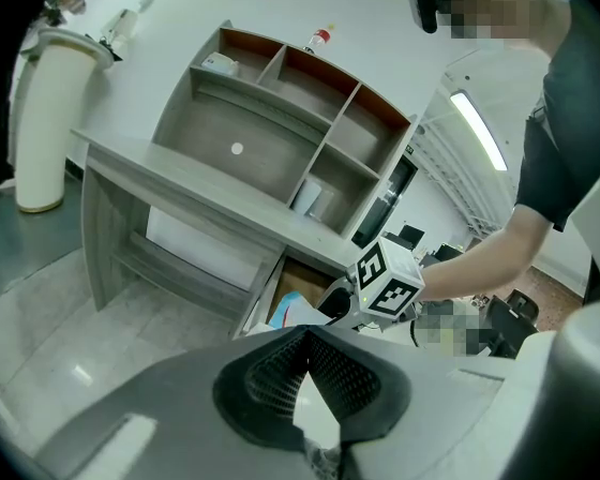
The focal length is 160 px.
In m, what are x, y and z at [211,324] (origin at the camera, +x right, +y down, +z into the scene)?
(-0.475, 0.443, 0.744)

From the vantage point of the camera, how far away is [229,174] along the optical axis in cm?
65.2

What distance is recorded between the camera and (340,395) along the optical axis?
60 millimetres

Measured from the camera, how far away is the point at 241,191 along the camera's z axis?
448 mm

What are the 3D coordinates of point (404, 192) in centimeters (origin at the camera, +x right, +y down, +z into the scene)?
(245.1, -115.3, 333.6)

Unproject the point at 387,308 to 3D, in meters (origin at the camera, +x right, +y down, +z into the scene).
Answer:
(0.114, 0.089, 0.184)

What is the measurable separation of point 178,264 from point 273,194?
0.521m

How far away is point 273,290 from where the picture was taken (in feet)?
0.956

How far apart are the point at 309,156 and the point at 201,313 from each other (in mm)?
957

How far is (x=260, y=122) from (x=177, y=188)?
0.538m

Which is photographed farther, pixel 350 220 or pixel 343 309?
pixel 350 220

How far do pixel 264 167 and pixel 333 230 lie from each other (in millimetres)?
405

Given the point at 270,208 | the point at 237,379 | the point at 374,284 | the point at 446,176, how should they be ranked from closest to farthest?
1. the point at 237,379
2. the point at 374,284
3. the point at 270,208
4. the point at 446,176

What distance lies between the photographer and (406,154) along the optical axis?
3.074 meters

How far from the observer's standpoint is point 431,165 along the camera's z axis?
282.5 cm

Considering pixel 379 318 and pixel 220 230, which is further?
pixel 220 230

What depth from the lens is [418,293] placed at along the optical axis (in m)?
0.176

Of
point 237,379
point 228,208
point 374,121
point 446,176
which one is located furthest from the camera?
point 446,176

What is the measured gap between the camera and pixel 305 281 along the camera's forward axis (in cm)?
41.7

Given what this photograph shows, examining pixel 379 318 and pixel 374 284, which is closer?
pixel 374 284

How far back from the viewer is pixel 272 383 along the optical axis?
0.201ft

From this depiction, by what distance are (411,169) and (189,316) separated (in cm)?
460.2

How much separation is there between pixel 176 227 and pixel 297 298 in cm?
61.8
